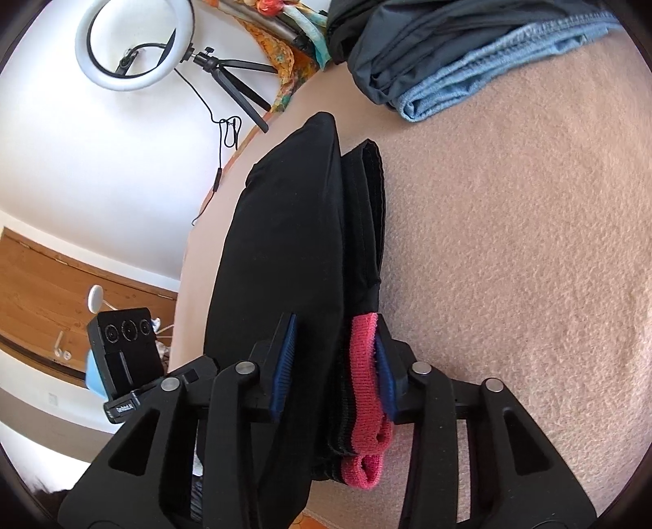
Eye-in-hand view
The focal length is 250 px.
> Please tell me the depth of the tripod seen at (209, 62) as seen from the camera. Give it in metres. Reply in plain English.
The camera sees the tripod seen at (209, 62) at a depth of 0.296 m.
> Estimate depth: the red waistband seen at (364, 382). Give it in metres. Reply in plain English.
The depth of the red waistband seen at (364, 382) is 0.092 m.
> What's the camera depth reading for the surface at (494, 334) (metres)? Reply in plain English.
The z-distance from the camera to the surface at (494, 334) is 0.074 m.
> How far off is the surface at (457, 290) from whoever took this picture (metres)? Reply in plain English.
The surface at (457, 290) appears at a camera distance of 0.092 m.
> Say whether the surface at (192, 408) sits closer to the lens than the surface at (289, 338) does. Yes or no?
Yes
